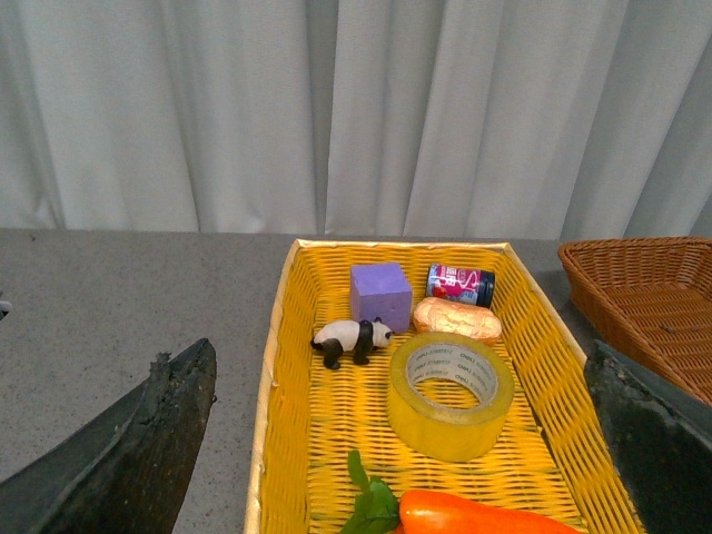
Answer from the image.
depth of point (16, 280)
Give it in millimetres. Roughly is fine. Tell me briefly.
About 573 mm.
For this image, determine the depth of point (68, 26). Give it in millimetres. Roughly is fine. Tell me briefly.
530 mm.
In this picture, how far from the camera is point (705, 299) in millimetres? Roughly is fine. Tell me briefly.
Roughly 593 mm from the viewpoint.
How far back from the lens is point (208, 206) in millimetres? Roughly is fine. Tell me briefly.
688 mm, roughly.
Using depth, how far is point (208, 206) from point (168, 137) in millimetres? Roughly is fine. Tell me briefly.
Roughly 118 mm.
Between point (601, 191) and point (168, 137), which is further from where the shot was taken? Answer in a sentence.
Point (601, 191) is the farther one.
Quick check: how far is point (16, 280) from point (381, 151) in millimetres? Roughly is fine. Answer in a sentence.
It comes to 517 mm.
